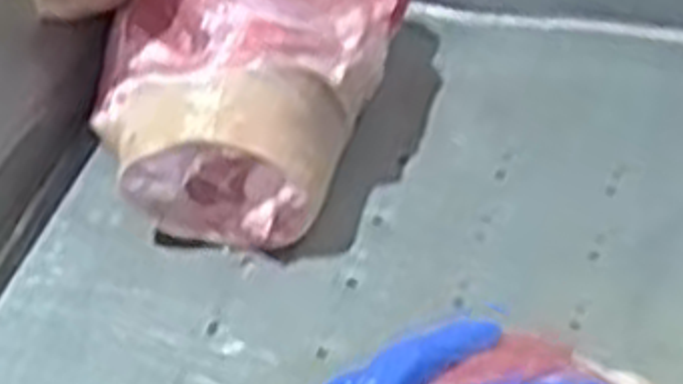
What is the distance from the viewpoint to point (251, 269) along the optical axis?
795 millimetres

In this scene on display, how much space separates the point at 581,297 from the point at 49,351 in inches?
11.45

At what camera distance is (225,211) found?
31.29 inches

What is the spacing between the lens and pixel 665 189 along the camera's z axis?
0.811 meters

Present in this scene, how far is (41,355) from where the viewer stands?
0.754 meters

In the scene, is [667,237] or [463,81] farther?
[463,81]

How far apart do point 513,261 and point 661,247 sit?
3.21 inches

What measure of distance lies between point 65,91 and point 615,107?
13.30 inches

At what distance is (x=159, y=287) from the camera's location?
78.5 cm

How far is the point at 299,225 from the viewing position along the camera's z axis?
0.786 metres

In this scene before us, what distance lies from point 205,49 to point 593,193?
23.8 cm

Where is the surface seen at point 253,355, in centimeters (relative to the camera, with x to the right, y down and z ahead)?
(-4.7, 8.7, 74.7)

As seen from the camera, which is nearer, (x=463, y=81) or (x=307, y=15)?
(x=307, y=15)

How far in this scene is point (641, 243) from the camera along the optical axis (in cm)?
78.8

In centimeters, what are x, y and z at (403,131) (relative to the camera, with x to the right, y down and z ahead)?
(3.8, -3.8, 87.2)

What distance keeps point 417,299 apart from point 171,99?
0.180 m

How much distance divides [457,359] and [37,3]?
17.23 inches

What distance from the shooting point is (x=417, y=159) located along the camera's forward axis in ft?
2.800

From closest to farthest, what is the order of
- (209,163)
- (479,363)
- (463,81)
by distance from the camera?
(479,363) → (209,163) → (463,81)

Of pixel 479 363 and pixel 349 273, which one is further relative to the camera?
pixel 349 273

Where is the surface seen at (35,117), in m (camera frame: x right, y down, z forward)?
(-0.185, -0.045, 0.840)

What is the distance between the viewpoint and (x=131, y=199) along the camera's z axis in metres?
0.787

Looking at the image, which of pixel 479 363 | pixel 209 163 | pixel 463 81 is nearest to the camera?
pixel 479 363
